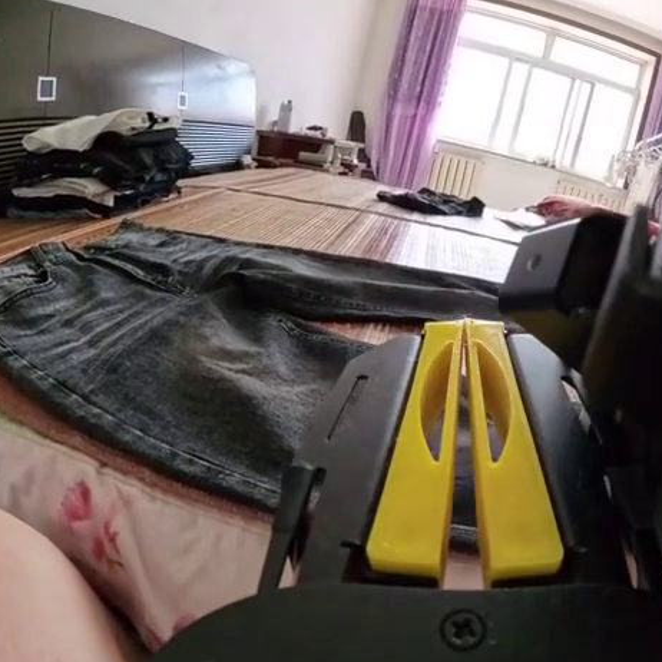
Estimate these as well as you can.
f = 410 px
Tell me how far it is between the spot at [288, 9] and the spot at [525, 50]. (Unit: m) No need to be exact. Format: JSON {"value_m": 2.9}
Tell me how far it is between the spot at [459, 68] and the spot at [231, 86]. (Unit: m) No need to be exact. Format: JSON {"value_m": 3.0}
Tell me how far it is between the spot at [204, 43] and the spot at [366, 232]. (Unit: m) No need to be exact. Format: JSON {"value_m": 1.8}
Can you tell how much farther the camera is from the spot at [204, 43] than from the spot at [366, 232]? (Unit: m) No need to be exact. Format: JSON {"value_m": 0.8}
